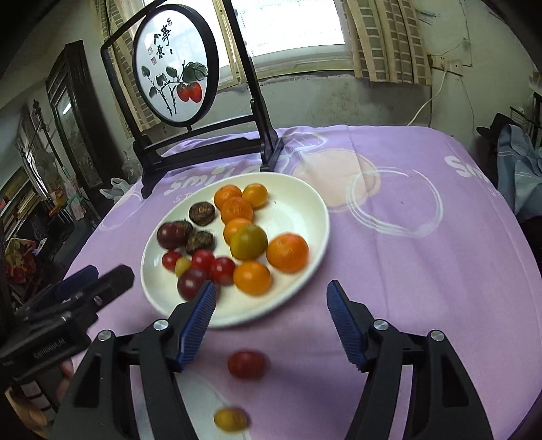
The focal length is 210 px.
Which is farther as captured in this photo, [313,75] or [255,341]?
[313,75]

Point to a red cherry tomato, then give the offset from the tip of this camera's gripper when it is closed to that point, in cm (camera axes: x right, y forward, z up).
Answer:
(246, 364), offset (-2.3, 2.0, -7.6)

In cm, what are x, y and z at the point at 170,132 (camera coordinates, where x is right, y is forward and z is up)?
(-63.0, 108.5, 61.3)

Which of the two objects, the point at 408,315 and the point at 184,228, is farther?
the point at 184,228

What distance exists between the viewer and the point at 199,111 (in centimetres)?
34.4

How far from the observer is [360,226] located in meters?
0.244

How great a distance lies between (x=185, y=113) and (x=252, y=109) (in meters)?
0.158

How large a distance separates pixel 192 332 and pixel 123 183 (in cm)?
128.3

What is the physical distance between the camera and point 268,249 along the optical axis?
21.3 cm

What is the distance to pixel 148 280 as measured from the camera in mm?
228

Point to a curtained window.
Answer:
[291,30]

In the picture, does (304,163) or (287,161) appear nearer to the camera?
(304,163)

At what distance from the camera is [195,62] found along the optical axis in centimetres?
25.8

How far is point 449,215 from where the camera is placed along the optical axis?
0.208 metres

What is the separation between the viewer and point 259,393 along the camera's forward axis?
0.144 metres

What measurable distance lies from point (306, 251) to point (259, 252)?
1.88 inches

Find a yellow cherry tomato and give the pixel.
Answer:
[230,419]

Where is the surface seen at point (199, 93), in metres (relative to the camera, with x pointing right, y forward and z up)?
(-0.135, 0.310, 0.255)

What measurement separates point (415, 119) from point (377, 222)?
2.898 feet

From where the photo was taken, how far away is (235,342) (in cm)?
18.5
